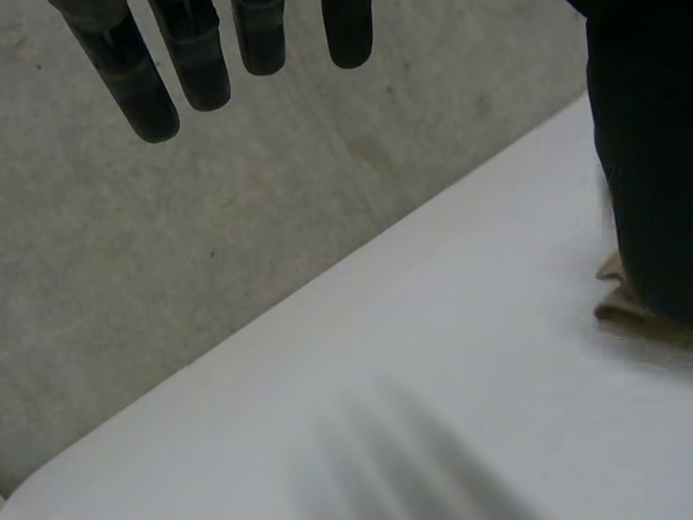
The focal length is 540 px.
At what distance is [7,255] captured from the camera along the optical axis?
605mm

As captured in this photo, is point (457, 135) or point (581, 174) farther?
point (457, 135)

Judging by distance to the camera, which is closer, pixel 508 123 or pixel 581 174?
pixel 581 174

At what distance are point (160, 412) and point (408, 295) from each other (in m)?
0.308

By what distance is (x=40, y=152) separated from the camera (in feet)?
1.957

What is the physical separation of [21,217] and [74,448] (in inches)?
10.88

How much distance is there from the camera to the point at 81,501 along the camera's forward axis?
1.670 feet

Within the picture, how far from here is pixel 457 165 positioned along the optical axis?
2.451 feet

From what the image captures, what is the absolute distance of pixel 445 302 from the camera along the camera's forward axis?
17.86 inches

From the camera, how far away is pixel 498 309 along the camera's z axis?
0.400m

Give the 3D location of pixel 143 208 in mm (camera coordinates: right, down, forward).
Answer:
(-239, -61, 638)

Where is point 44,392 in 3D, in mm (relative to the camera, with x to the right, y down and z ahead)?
(-356, 156, 640)

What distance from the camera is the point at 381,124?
706mm

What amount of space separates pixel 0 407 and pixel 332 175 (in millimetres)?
480

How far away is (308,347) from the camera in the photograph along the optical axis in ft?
1.729

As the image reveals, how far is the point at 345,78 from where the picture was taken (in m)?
0.683

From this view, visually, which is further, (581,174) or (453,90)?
(453,90)

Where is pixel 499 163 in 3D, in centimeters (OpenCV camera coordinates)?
(20.5, -12.9, 70.7)

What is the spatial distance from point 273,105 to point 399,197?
8.04 inches

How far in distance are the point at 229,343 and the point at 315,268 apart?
145 millimetres

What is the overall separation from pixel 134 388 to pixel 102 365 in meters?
0.047
